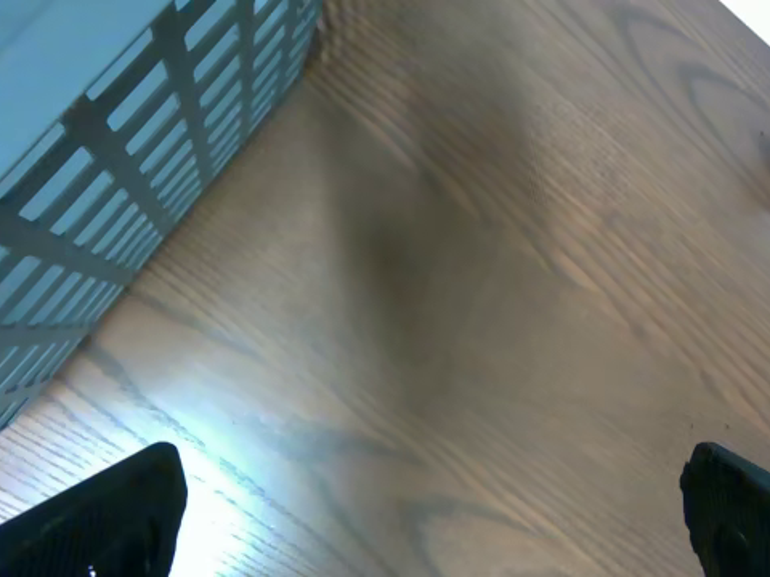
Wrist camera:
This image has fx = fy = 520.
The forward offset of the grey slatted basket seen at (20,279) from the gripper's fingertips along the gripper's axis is 9.5 centimetres.
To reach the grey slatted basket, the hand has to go left.
